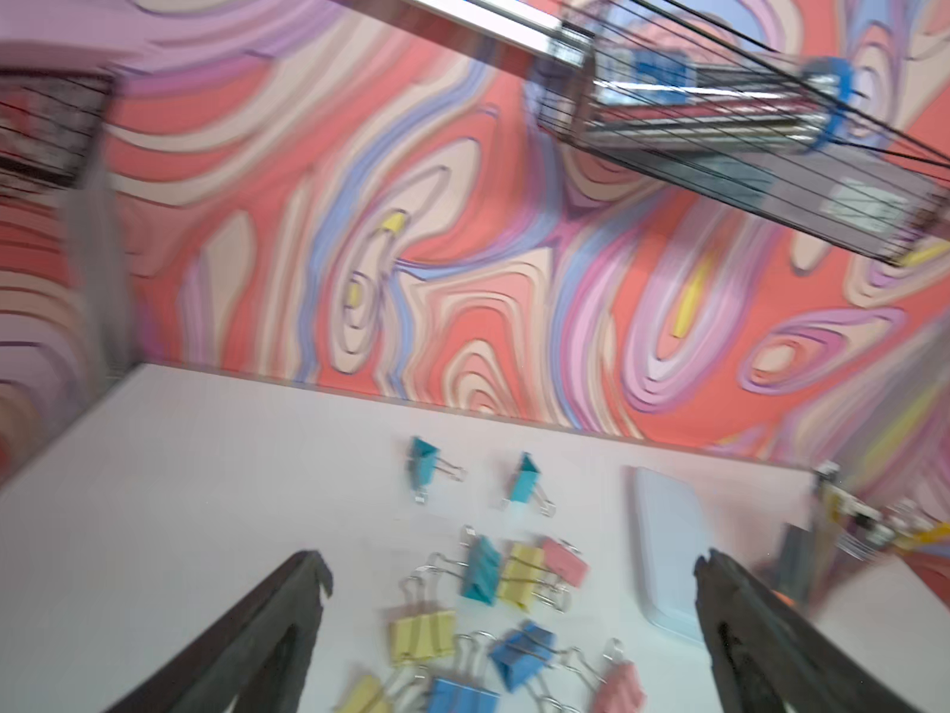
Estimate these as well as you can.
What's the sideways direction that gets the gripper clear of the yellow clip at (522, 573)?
Left.
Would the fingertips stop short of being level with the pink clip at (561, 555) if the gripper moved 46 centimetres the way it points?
No.
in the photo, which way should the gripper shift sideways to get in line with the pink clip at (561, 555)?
Right.
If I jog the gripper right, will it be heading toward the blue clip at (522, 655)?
Yes.
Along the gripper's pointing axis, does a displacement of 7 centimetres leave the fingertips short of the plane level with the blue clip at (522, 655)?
Yes.
